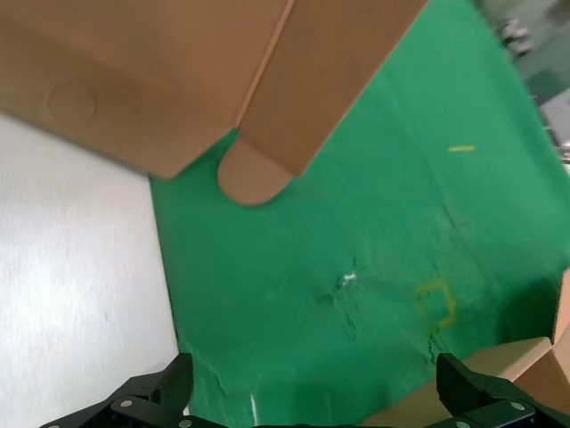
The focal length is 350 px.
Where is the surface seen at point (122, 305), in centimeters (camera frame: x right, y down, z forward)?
(-8.1, 4.4, 17.1)

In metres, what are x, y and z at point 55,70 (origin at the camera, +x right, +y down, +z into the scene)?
(-0.133, -0.084, 0.198)

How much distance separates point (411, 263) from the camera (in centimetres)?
27.7

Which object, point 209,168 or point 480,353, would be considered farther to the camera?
point 480,353

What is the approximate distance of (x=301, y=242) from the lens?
0.238 m

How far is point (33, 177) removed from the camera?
0.580 feet

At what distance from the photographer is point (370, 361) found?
22.1cm

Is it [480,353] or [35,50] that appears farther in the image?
[480,353]

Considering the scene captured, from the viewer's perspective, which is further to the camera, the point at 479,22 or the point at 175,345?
the point at 479,22

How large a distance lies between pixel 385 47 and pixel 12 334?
7.84 inches

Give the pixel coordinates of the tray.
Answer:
(525, 370)

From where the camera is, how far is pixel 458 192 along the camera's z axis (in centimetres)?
35.1

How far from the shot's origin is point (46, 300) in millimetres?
157

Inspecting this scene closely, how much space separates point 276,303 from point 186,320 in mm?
54

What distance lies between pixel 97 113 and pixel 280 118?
106 millimetres

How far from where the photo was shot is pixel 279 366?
194 mm

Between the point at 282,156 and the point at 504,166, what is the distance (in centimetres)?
33.7

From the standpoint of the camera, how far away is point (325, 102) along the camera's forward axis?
17.5 centimetres
